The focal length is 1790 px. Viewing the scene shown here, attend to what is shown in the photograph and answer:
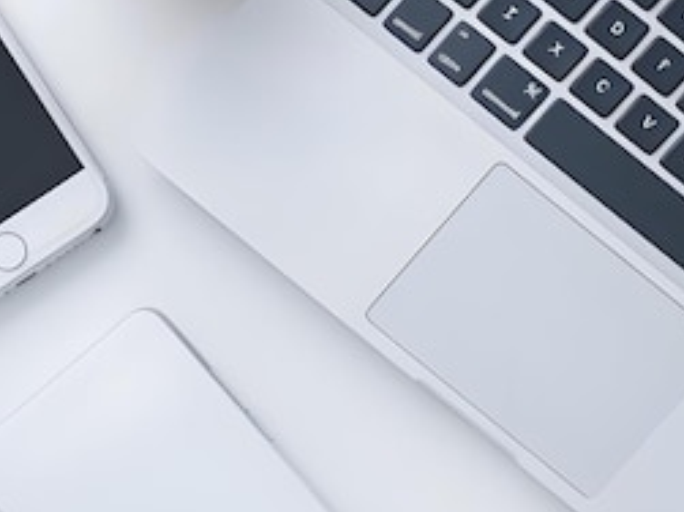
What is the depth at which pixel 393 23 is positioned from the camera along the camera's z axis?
76 centimetres

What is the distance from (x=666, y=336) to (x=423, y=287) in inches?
4.1

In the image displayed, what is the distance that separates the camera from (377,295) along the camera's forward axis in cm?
76

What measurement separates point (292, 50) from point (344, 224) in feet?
0.26

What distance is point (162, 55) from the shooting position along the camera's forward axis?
80 cm

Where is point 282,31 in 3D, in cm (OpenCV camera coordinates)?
(-3, -10, 77)

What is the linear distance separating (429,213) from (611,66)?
0.32 ft

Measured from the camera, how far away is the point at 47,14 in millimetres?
808

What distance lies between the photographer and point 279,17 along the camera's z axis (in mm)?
772

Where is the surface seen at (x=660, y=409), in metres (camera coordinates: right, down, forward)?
(0.13, 0.06, 0.75)

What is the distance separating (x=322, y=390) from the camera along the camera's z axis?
779 millimetres

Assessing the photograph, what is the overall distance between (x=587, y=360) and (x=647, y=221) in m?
0.06

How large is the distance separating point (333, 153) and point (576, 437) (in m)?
0.16

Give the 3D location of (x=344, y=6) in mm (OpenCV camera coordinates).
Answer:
(1, -106, 768)

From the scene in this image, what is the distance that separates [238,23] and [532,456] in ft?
0.73

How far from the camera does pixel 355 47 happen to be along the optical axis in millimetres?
766

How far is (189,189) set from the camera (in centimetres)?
77

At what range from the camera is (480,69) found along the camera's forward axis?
0.76 metres
